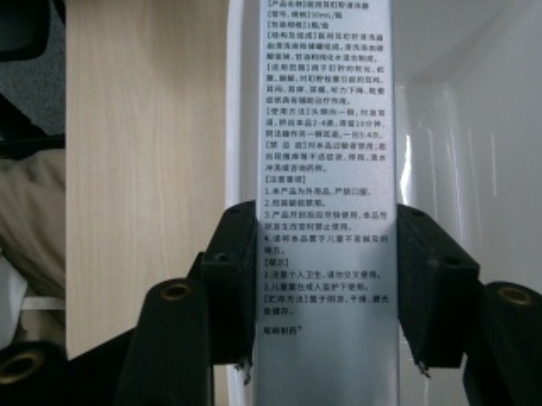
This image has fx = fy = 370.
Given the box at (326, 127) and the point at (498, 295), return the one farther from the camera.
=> box at (326, 127)
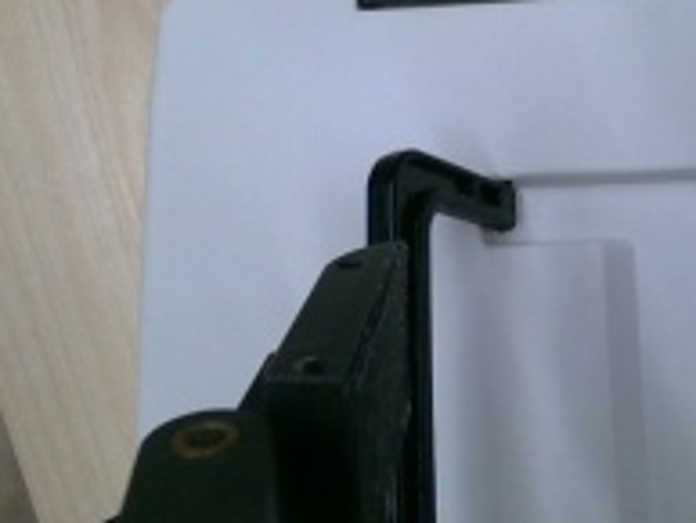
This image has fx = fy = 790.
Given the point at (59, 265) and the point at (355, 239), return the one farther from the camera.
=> point at (59, 265)
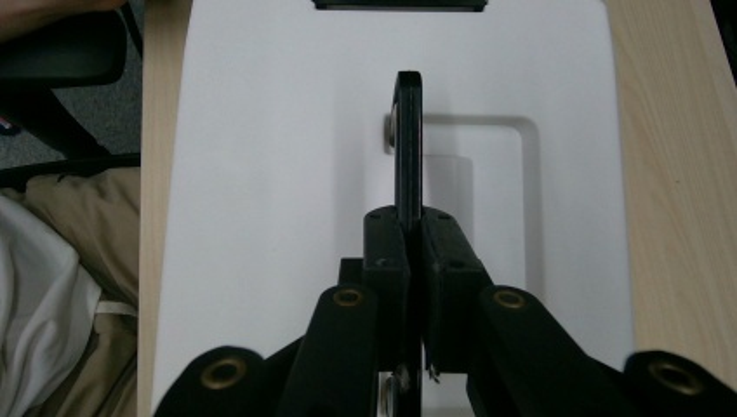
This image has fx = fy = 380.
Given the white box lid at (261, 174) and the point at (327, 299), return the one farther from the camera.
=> white box lid at (261, 174)
